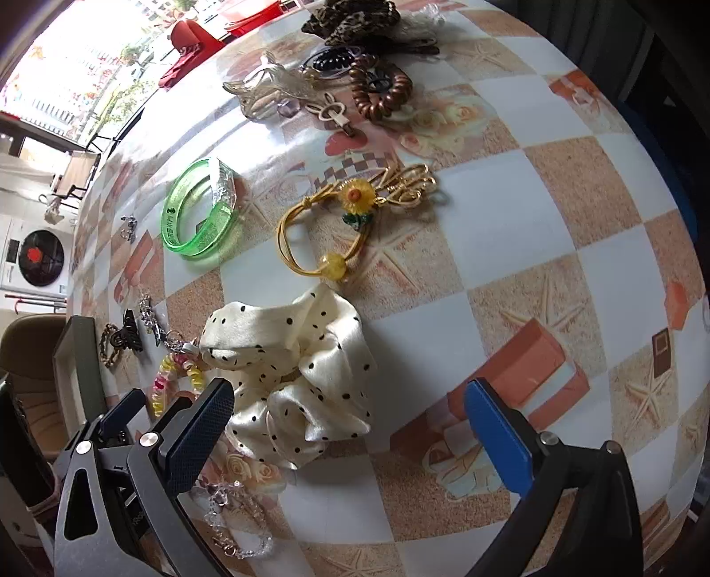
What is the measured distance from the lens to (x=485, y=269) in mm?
116

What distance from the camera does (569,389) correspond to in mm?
95

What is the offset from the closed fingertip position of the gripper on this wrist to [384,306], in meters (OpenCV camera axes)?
(0.017, -0.035, 0.000)

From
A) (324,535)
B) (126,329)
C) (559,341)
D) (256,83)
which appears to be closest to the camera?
(559,341)

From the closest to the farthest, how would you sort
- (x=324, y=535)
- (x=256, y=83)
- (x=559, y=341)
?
1. (x=559, y=341)
2. (x=324, y=535)
3. (x=256, y=83)

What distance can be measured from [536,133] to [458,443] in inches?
7.03

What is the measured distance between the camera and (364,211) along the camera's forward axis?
0.427 feet

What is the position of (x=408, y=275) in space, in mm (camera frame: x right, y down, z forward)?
(29, -13, 127)

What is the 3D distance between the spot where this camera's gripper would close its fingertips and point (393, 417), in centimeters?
2.9

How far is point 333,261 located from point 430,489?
126 mm

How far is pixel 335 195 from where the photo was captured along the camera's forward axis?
13.9 centimetres

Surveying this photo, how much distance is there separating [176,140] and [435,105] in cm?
25.9

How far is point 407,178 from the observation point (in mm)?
129

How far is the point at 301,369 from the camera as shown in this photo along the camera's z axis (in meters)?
0.097

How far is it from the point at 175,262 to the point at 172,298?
2.8 cm

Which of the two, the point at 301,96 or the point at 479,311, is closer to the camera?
the point at 479,311

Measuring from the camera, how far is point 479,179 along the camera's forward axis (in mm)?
120

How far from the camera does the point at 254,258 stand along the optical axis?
0.157m

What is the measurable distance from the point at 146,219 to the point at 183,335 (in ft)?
0.474

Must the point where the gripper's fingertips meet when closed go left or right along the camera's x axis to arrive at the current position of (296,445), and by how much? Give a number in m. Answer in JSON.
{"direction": "left", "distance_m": 0.025}

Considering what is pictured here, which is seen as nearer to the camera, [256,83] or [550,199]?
[550,199]

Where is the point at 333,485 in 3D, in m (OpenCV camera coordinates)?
(-0.008, 0.101, 0.127)

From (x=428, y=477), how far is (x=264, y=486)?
0.102 m

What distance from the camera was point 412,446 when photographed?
117 millimetres

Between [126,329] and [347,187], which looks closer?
[347,187]

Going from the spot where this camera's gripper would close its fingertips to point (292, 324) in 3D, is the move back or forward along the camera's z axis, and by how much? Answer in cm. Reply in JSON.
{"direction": "back", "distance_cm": 3.1}

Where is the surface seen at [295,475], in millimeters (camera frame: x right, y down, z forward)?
(-30, 100, 134)
